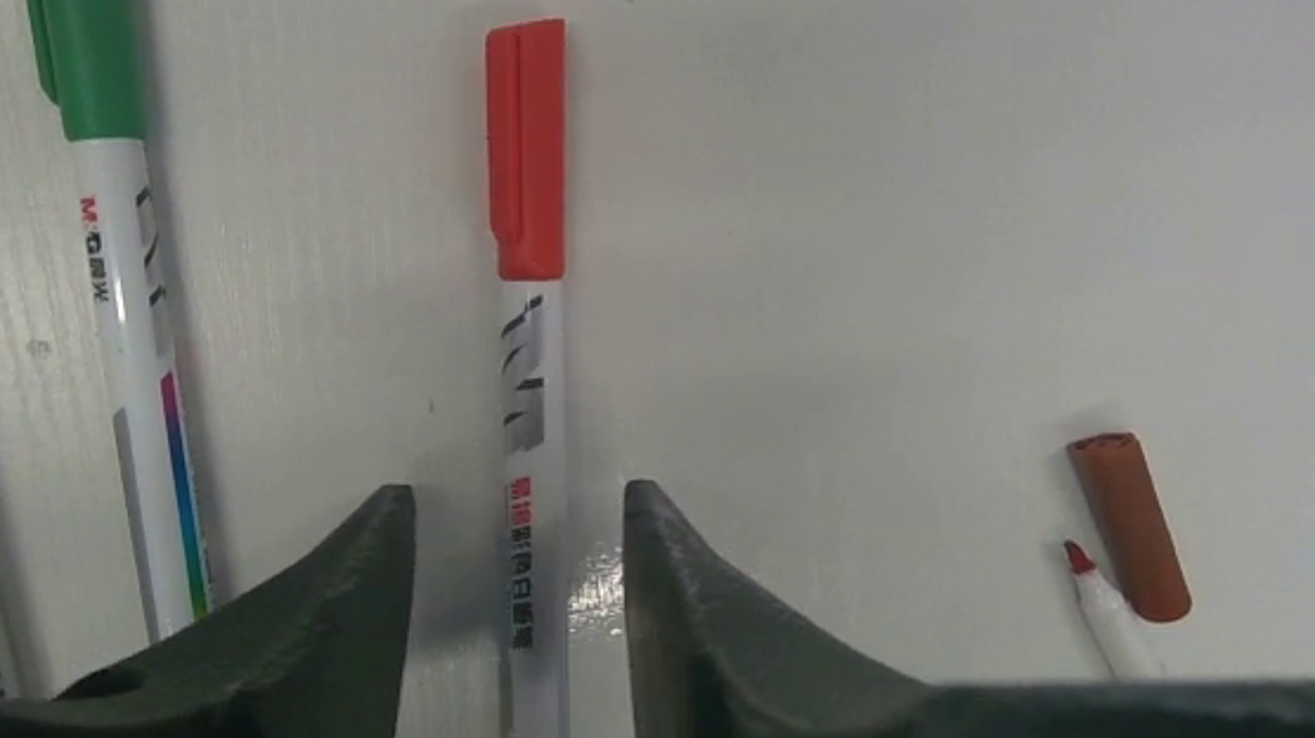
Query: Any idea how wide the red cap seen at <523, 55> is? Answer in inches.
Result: 0.4 inches
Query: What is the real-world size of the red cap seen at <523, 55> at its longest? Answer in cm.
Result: 3.9 centimeters
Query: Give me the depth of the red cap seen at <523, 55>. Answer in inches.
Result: 5.5 inches
